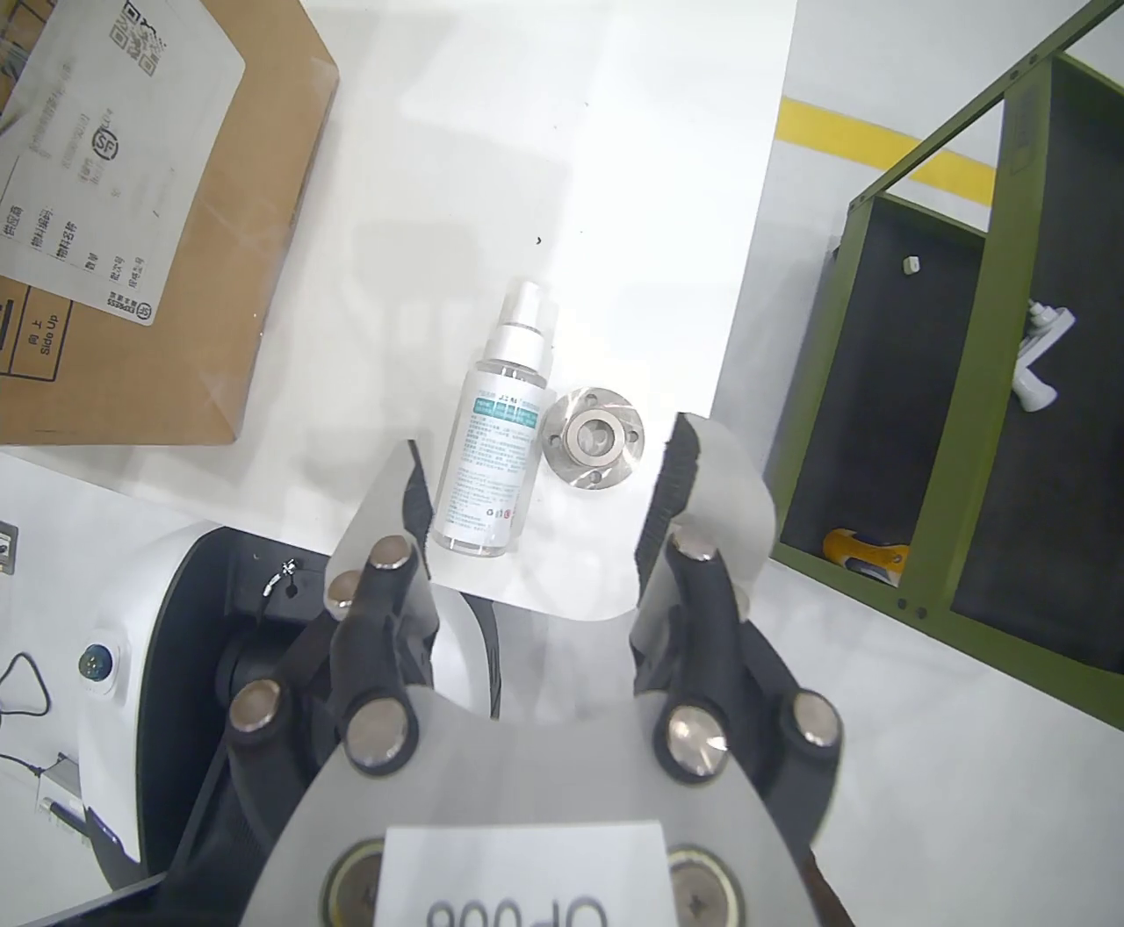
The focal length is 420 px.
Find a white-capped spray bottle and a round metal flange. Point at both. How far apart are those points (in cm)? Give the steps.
White-capped spray bottle: pixel (493, 442), depth ~ 20.1 cm
Round metal flange: pixel (591, 433), depth ~ 21.9 cm
Difference across the image ~ 4.8 cm
Depth difference = 21.9 - 20.1 = 1.8 cm
Straight-line distance = sqrt(difference across the image**2 + depth difference**2) = sqrt(4.8**2 + 1.8**2) = 5.1 cm
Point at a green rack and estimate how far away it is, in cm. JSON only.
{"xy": [903, 439], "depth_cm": 69.9}
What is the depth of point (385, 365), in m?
0.24
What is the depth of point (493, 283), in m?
0.24
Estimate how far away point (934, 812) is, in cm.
80.5
